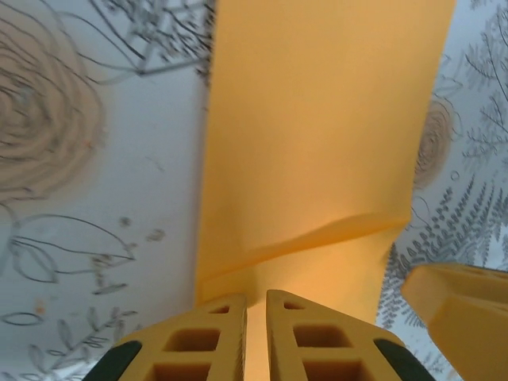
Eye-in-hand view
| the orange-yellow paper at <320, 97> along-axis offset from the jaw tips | 30 millimeters |
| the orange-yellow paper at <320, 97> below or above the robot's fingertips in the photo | Above |
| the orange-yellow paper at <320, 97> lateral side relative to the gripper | Right |
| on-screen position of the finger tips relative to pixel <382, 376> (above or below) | Above |
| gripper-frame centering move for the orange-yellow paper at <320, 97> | 19 millimeters right / 56 millimeters up |
